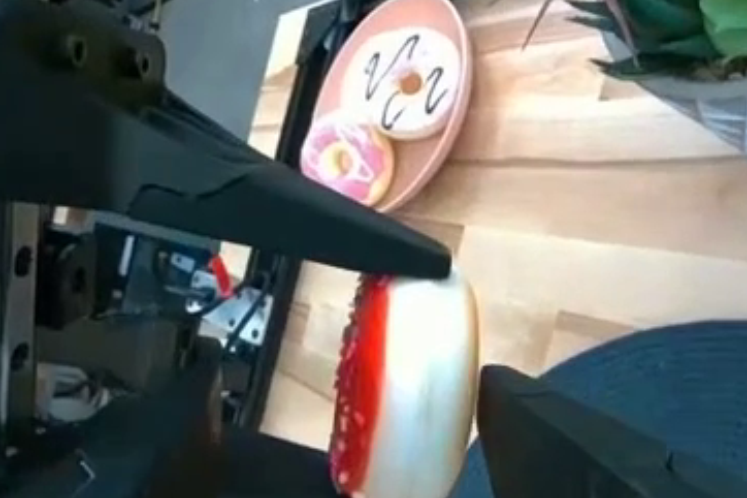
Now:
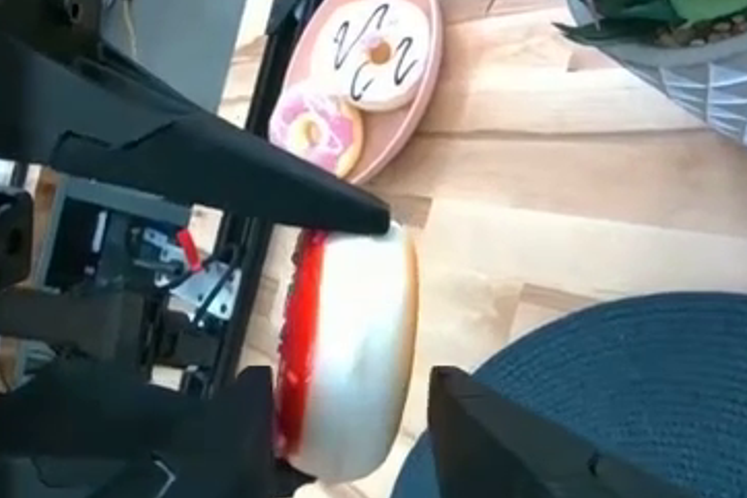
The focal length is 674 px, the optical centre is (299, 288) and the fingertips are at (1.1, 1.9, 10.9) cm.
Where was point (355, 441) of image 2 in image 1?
[421, 478]
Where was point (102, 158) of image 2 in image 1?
[177, 208]
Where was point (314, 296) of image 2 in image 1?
[380, 339]
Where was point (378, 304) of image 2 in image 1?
[441, 347]
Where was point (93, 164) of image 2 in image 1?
[170, 214]
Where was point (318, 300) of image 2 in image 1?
[384, 343]
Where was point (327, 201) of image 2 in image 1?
[391, 247]
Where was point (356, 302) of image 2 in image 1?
[421, 345]
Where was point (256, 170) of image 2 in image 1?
[324, 219]
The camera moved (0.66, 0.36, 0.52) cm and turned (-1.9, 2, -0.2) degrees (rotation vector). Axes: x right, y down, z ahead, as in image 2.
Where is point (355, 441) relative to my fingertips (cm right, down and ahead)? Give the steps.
Same point in image 1: (421, 478)
Lens distortion: small
Corrected for the turn = (421, 478) rotated by (1.9, -2, 0.2) degrees = (395, 453)
Disparity in x = 395 − 355 = 40 px
Pixels from centre = 395 − 299 = 96 px
Depth = (focal length × move right − pixels from centre × move ahead) ÷ disparity = (674 × 0.66 − 96 × 0.52) ÷ 40 = (444.84 − 49.92) ÷ 40 = 394.92 ÷ 40 = 9.9 cm
Right of the camera = (x − centre x) × depth ÷ focal length = (355 − 299) × 9.9 ÷ 674 = 0.8 cm
Down from the camera = (y − centre y) × depth ÷ focal length = (441 − 288) × 9.9 ÷ 674 = 2.2 cm
Offset = (right, down, depth) − fingertips = (0.8, 2.2, 9.9) − (1.1, 1.9, 10.9) = (-0.3, 0.3, -1.0) cm
Is that point where the fingertips would close? yes
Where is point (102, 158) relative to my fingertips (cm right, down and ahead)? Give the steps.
Same point in image 1: (177, 208)
Lens distortion: small
Corrected for the turn = (177, 208) rotated by (1.9, -2, 0.2) degrees = (152, 184)
Disparity in x = 152 − 102 = 50 px
Pixels from centre = 152 − 299 = -147 px
Depth = (focal length × move right − pixels from centre × move ahead) ÷ disparity = (674 × 0.66 − (-147) × 0.52) ÷ 50 = (444.84 − (-76.44)) ÷ 50 = 521.28 ÷ 50 = 10.4 cm
Right of the camera = (x − centre x) × depth ÷ focal length = (102 − 299) × 10.4 ÷ 674 = -3.0 cm
Down from the camera = (y − centre y) × depth ÷ focal length = (158 − 288) × 10.4 ÷ 674 = -2.0 cm
Offset = (right, down, depth) − fingertips = (-3.0, -2.0, 10.4) − (1.1, 1.9, 10.9) = (-4.1, -3.9, -0.5) cm
Is that point where the fingertips would close? no
